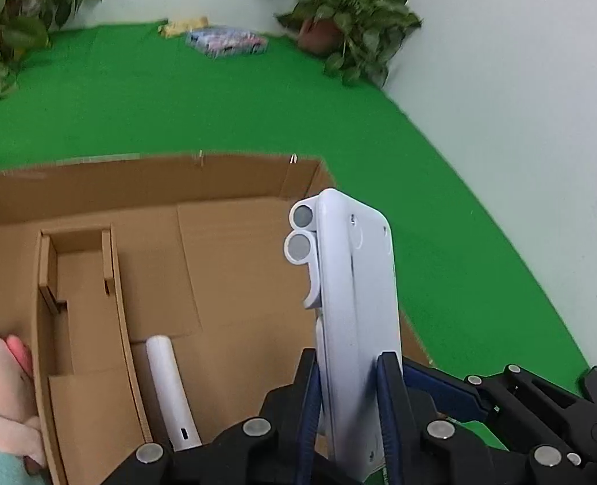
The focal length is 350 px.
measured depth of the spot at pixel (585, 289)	18.4 in
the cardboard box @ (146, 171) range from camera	13.6 in
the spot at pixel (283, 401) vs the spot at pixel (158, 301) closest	the spot at pixel (283, 401)
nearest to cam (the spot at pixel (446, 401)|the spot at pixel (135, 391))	the spot at pixel (446, 401)
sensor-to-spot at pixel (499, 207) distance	24.7 in
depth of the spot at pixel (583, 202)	18.2 in
